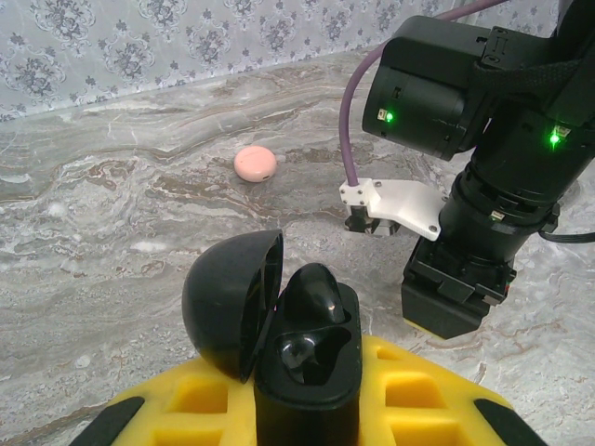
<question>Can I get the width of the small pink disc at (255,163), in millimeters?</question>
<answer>~48 mm</answer>
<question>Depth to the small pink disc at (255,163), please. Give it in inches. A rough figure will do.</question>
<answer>~16 in</answer>
